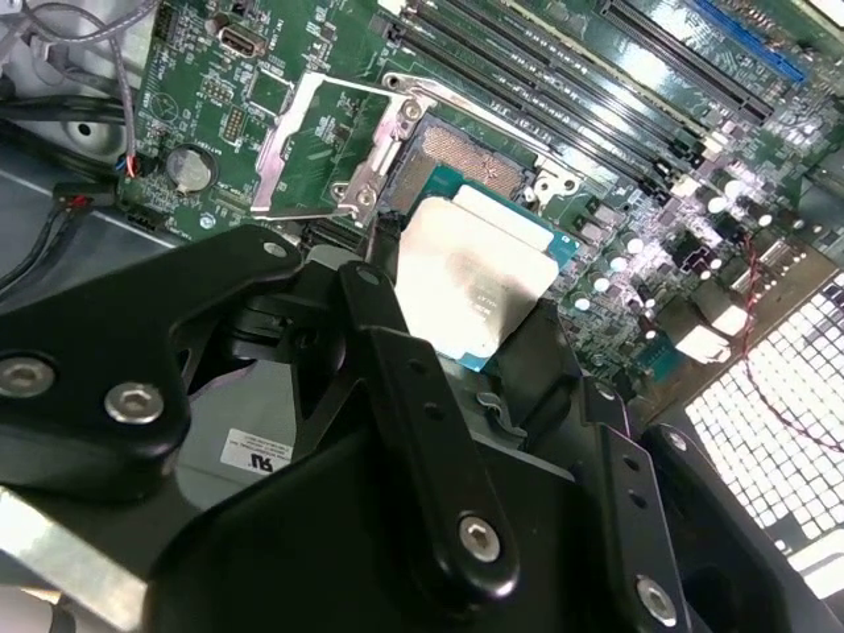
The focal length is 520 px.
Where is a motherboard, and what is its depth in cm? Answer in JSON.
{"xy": [661, 131], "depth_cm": 23.1}
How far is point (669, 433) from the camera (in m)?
0.117
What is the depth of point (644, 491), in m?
0.089
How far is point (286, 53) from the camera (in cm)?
21.7
